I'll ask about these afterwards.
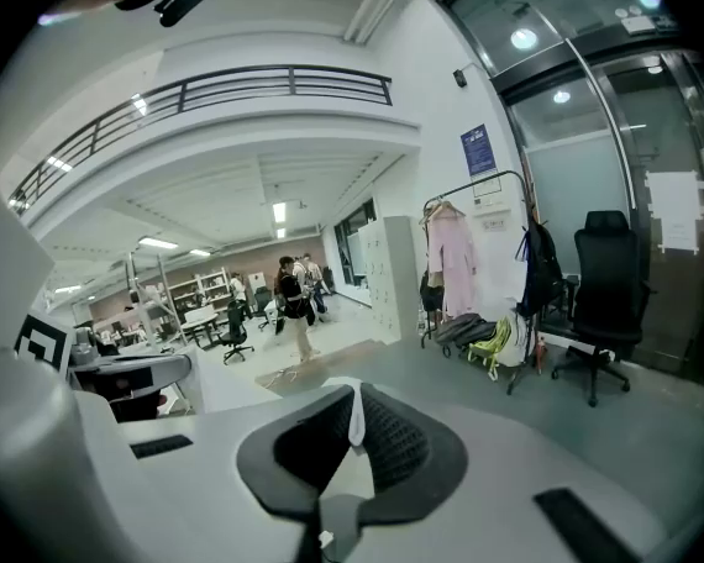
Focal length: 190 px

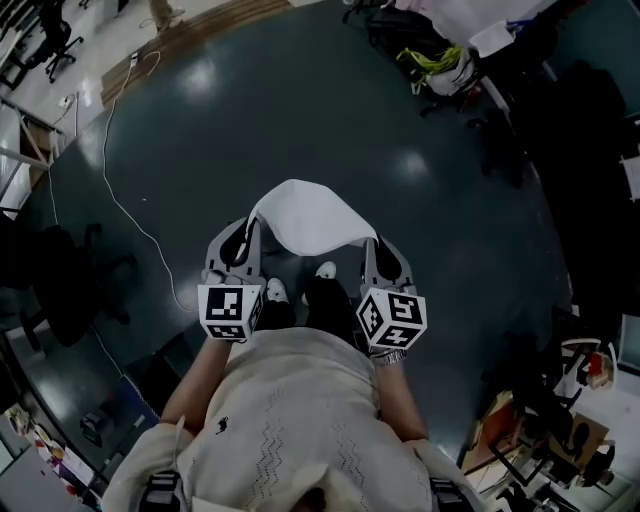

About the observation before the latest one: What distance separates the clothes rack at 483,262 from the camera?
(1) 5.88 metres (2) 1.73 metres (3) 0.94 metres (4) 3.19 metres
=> 2
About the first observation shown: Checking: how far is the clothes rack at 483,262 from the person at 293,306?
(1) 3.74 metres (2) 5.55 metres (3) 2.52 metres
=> 3
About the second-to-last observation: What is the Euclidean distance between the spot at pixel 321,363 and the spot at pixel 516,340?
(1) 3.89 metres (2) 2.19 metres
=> 2
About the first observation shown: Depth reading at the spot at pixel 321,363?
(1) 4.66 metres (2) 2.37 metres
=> 2
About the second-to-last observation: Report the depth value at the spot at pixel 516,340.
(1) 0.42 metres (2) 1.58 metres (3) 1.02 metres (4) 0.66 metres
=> 3
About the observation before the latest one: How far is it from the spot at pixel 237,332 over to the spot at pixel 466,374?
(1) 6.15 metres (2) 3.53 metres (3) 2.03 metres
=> 2
